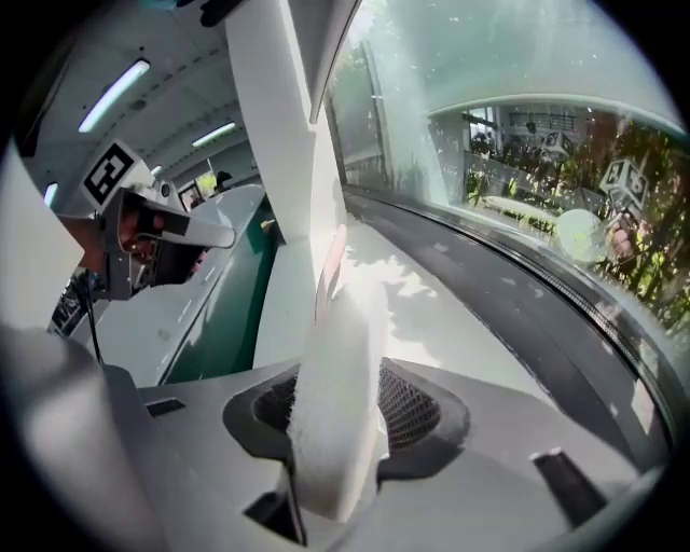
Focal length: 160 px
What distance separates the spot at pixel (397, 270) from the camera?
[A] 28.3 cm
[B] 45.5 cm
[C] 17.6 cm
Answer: A
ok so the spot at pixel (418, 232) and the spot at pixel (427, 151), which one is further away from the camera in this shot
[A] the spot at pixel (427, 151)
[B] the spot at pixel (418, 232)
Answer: A
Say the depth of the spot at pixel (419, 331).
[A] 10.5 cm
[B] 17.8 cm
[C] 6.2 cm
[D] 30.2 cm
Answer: B
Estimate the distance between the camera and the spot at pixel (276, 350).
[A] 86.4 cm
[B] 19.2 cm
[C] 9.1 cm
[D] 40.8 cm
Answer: B
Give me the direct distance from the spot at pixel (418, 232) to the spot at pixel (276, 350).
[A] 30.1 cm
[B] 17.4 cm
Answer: A
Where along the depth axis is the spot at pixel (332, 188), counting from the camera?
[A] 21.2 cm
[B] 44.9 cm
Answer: B
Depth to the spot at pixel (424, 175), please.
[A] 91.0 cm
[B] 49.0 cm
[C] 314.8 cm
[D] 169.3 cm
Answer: B
